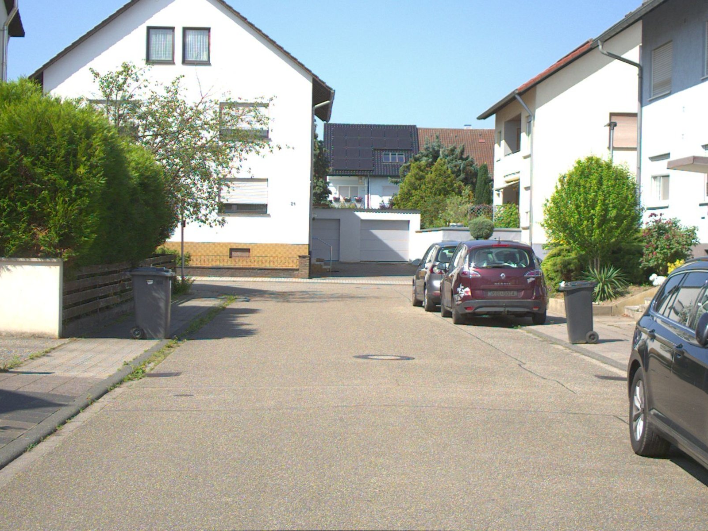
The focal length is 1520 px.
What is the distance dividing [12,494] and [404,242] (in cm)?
6751

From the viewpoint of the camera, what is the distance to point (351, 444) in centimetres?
1137

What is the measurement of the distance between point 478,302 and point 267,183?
28.9 meters

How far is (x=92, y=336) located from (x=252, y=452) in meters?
12.2

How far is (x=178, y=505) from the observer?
28.7ft

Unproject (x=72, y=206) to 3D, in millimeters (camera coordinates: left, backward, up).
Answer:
(4042, -21687, 834)

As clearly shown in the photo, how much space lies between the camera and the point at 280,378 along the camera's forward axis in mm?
16694

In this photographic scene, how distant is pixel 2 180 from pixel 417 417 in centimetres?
1040

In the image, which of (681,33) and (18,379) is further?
(681,33)

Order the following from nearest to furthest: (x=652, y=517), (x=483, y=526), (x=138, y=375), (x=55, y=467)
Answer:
(x=483, y=526), (x=652, y=517), (x=55, y=467), (x=138, y=375)

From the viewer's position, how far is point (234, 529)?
804cm

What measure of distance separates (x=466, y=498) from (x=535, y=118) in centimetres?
5258

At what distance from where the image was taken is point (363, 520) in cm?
822

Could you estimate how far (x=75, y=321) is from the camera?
22.2 meters

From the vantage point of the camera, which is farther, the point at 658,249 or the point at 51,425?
the point at 658,249

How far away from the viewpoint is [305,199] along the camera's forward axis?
187 ft

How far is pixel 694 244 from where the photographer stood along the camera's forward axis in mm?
32559

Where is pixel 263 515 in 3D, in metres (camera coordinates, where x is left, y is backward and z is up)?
(0.51, -8.52, -1.39)

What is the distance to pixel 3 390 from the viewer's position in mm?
14292

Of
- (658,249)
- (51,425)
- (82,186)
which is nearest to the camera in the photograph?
(51,425)

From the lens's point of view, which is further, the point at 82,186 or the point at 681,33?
the point at 681,33

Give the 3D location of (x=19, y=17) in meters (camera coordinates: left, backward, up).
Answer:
(9.44, -42.62, 6.96)

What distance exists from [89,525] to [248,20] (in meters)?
49.7
